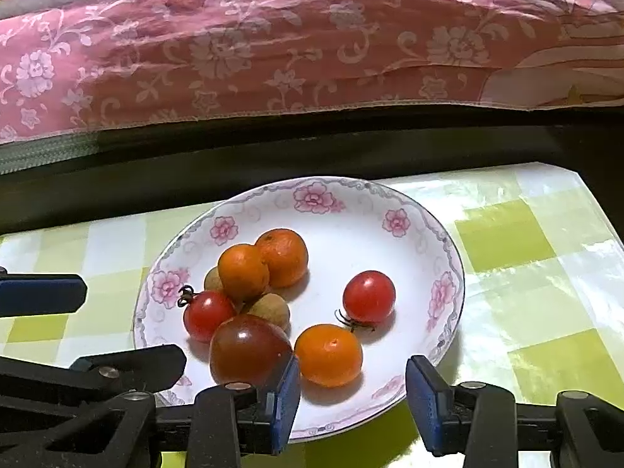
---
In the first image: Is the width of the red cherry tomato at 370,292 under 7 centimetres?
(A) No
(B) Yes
(B)
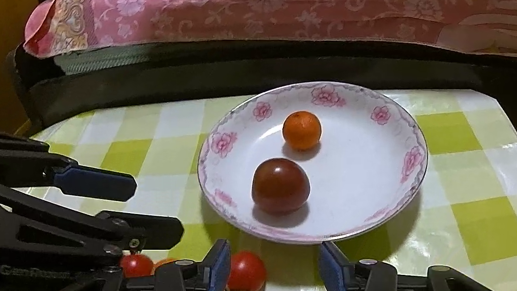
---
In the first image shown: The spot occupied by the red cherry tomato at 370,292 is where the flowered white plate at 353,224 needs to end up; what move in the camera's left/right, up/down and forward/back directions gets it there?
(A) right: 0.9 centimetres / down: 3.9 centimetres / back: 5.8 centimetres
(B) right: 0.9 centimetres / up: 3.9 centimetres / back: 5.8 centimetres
(A)
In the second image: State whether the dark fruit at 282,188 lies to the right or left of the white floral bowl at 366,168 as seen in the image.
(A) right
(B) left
(B)
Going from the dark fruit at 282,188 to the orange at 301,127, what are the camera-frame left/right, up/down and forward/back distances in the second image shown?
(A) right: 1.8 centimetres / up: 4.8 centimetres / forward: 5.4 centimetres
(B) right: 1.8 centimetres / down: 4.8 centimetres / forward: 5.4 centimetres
(A)
